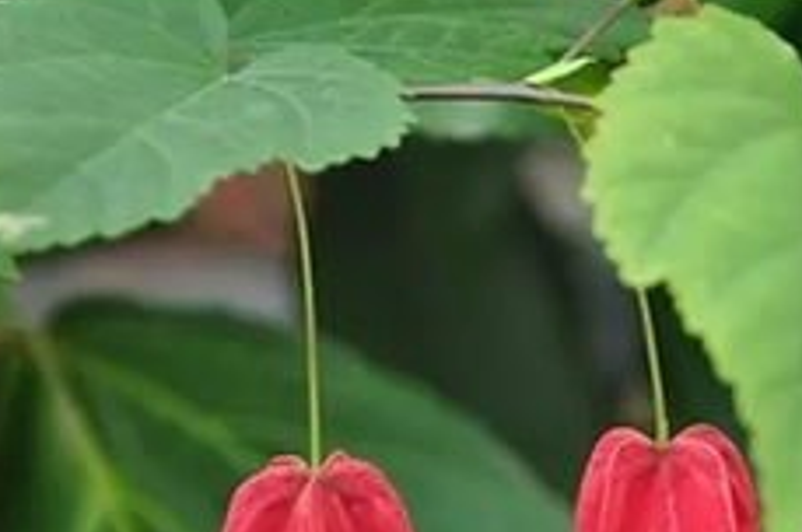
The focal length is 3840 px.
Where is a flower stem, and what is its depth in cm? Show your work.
Location: (309, 316)
Endpoints: (292, 166), (316, 467)
Apparent size = sqrt((316 - 292)^2 + (467 - 166)^2) = 302 px
Actual size: about 3.5 cm
Distance from the camera = focal length * actual size / apparent size = 3840 * 3.5 / 302 = 44.5 cm
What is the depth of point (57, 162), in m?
0.374
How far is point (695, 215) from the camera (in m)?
0.373
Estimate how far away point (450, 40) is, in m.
0.430
